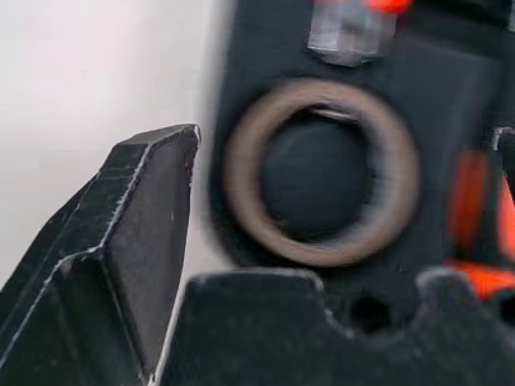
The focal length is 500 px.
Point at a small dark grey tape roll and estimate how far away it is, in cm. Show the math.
Position in the image: (387, 139)
Edges: (224, 173), (418, 173)
Size in the image = 418 - 224 = 194 px
Actual size: about 5.4 cm
Depth = focal length * actual size / size in the image = 500 * 5.4 / 194 = 13.9 cm
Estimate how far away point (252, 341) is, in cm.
4.6
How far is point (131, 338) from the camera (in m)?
0.066
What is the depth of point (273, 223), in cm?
13.2
